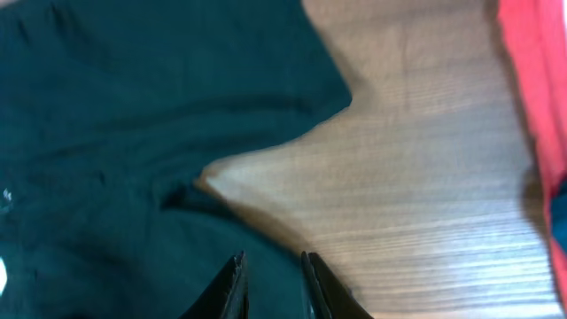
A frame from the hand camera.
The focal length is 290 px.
What's the camera depth reading for the surface at [552, 298]?
about 31.1 centimeters
Distance of the surface at [150, 199] from camera < 60 centimeters? Yes or no?
yes
The surface at [320, 155] and the surface at [552, 298]: distance?
about 29.5 centimeters
